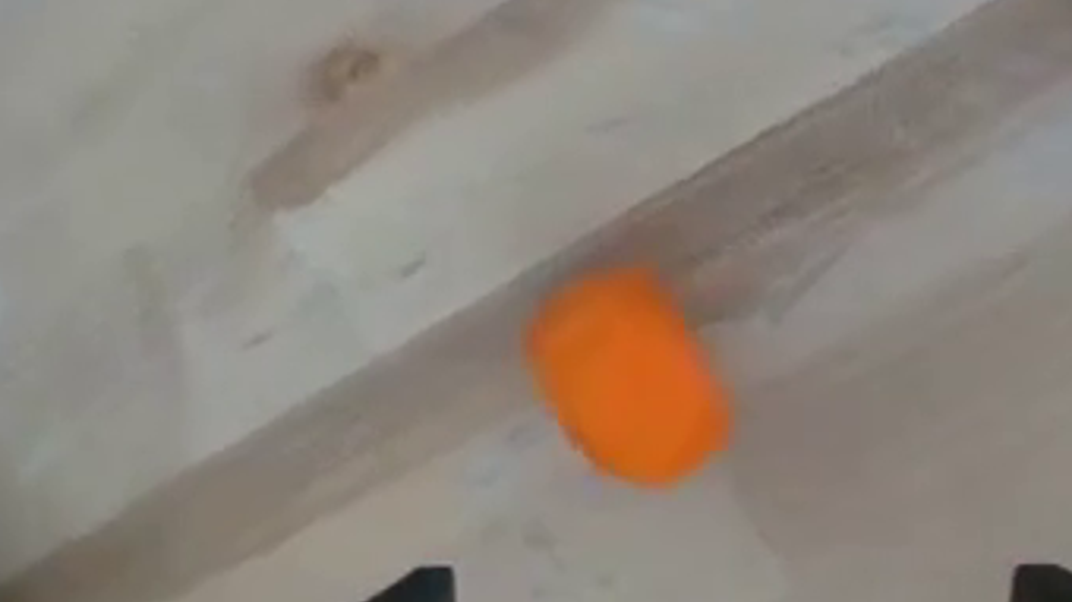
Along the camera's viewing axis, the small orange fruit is 19.1 centimeters out.
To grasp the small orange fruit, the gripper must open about 3.1 centimeters.
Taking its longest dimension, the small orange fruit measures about 4.5 centimeters.
